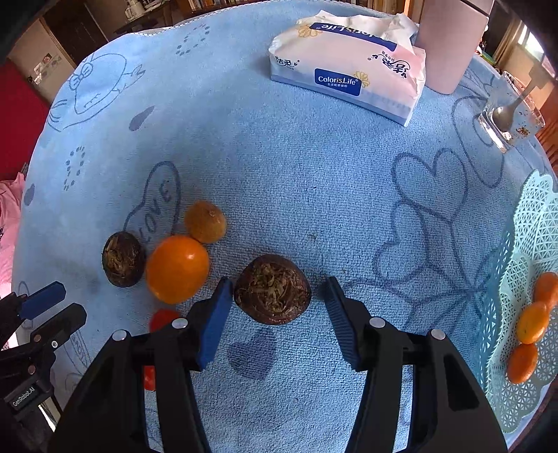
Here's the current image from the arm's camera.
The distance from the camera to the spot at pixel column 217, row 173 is 5.8 in.
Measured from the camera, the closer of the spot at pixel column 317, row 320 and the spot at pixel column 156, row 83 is the spot at pixel column 317, row 320.
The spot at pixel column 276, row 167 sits 5.6 in from the camera.
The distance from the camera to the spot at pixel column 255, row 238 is 5.2 in.
